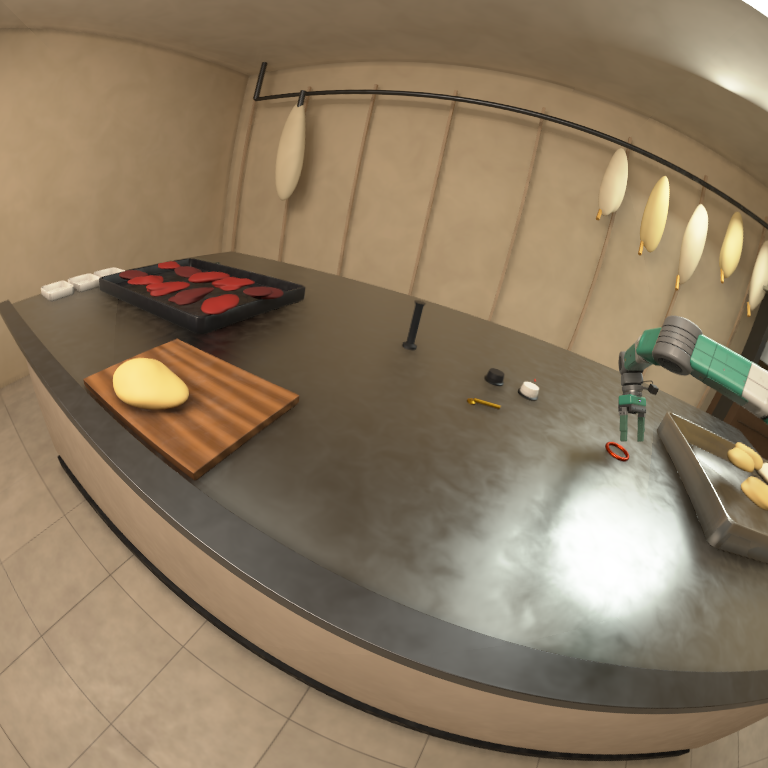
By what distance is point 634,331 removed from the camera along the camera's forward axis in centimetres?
224.4

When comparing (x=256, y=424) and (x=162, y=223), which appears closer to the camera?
(x=256, y=424)

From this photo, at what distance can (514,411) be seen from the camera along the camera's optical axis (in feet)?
3.074

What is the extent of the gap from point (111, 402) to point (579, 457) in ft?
3.684

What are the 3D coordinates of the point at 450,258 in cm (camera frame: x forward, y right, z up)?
(264.3, 54.1, 102.0)

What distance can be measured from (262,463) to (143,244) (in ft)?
10.389

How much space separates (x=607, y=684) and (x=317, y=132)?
12.151ft

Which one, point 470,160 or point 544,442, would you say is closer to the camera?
point 544,442

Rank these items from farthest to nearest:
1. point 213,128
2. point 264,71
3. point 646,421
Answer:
point 213,128, point 264,71, point 646,421

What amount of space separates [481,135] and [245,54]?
7.608ft

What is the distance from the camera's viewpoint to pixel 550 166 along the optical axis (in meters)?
2.037

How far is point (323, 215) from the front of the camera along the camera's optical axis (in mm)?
2900

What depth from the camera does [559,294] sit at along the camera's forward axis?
240.6 cm

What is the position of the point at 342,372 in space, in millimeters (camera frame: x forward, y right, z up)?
(938, -114, 31)

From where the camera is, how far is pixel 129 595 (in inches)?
35.88

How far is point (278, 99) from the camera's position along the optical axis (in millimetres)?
2539

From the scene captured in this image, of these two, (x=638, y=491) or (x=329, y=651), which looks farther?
(x=638, y=491)

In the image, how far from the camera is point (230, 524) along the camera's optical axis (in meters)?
0.426

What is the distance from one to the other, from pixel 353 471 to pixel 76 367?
80.3cm

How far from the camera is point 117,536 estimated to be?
3.593 ft

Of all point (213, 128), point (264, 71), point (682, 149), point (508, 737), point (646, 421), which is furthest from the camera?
point (213, 128)

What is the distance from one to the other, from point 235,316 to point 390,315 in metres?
0.669

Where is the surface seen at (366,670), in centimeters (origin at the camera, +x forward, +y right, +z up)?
(59.7, -4.0, -65.5)
